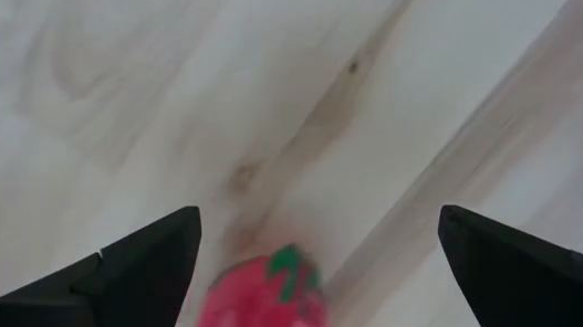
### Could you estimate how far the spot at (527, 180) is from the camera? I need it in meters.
0.136

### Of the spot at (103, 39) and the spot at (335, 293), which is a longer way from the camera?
spot at (335, 293)

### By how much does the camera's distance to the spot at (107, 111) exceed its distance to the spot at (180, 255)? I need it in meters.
0.038

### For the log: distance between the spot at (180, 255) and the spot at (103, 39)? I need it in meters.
0.082

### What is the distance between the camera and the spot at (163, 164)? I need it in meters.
0.136

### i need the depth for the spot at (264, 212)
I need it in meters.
0.141

